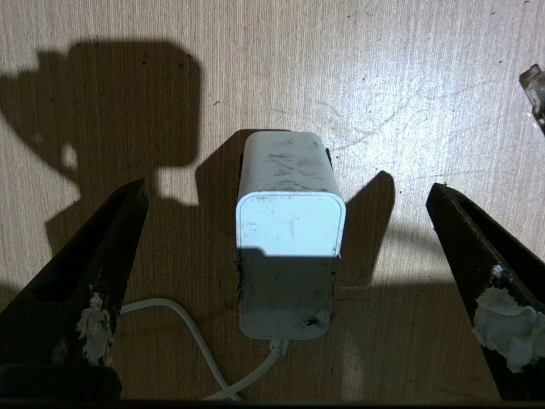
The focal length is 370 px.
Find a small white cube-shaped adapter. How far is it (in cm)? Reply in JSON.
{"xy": [288, 239], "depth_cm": 9.5}
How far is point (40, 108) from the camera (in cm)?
13.8
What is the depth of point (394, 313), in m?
0.163
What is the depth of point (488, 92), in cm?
13.9
